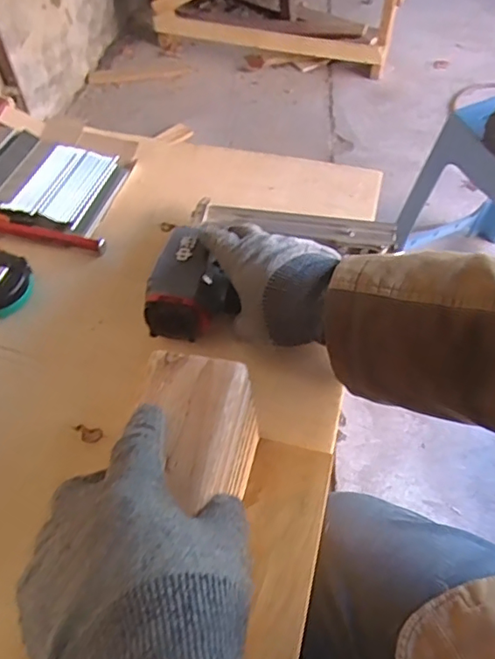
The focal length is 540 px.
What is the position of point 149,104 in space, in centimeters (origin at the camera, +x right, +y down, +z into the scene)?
(-30.0, -68.2, 165.2)

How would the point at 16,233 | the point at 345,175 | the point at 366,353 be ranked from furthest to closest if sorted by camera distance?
the point at 345,175 → the point at 16,233 → the point at 366,353

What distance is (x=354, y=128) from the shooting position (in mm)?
1528

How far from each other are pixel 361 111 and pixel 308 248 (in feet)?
4.104

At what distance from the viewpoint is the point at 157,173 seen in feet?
2.101

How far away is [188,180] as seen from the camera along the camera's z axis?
63.5 cm

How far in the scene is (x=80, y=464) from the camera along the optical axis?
44.1 centimetres

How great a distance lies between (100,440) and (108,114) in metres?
1.446

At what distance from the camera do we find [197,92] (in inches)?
65.66

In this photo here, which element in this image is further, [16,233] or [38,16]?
[38,16]

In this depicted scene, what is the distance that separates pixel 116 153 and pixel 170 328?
0.282 meters

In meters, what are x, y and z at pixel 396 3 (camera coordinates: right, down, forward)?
(0.389, -0.855, 1.464)

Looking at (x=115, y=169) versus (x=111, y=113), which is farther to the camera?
(x=111, y=113)

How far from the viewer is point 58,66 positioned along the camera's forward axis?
152.9cm

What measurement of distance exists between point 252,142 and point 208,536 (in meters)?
1.435

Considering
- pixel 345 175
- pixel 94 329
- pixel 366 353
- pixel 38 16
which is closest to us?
pixel 366 353

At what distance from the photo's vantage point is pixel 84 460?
444 millimetres

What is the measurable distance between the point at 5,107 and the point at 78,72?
3.603 feet

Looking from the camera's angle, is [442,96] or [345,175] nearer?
[345,175]

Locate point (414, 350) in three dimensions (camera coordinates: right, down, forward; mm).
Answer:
(109, 14, 361)

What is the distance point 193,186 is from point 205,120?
3.608ft

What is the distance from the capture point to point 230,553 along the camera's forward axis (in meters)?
0.251

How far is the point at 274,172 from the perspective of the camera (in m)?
0.645
